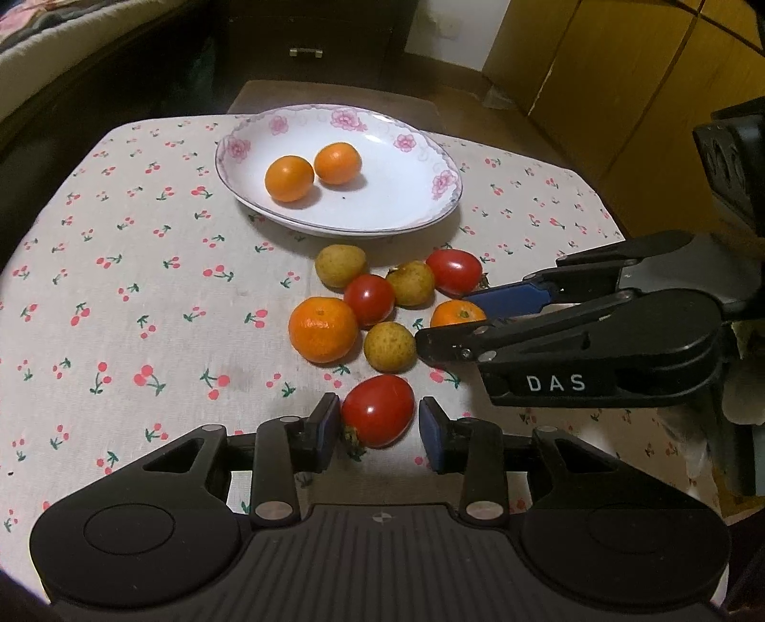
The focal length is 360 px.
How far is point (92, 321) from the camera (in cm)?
15.6
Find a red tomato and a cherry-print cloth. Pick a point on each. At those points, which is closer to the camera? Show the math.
Red tomato: at (378, 416), depth ≈ 14.1 cm
Cherry-print cloth: at (144, 239), depth ≈ 19.7 cm
Depths: 14.1 < 19.7
Answer: red tomato
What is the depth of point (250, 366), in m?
0.173
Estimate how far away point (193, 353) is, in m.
0.167
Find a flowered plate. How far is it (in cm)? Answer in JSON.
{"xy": [383, 216], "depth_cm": 25.1}
